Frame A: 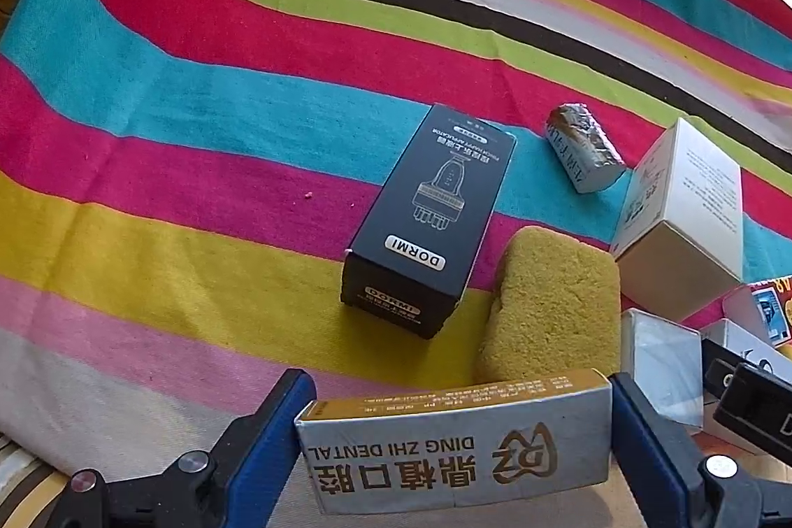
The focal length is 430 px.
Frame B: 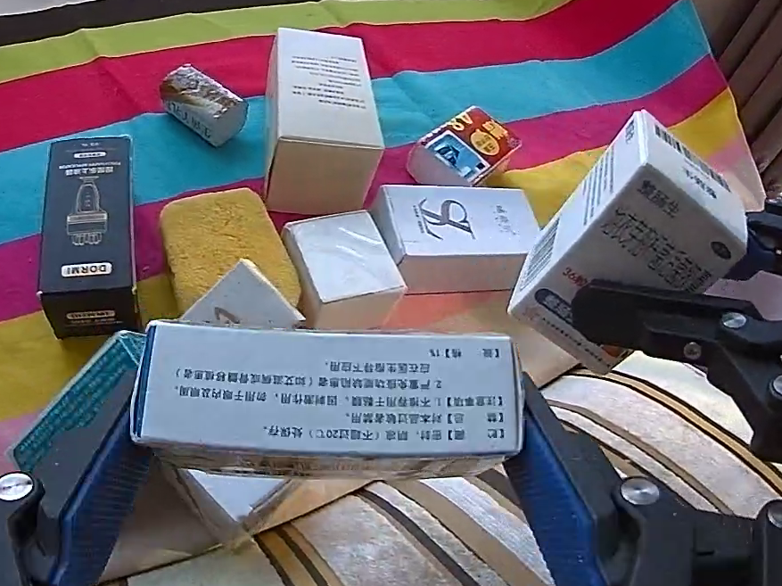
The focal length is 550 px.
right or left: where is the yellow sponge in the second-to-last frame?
right
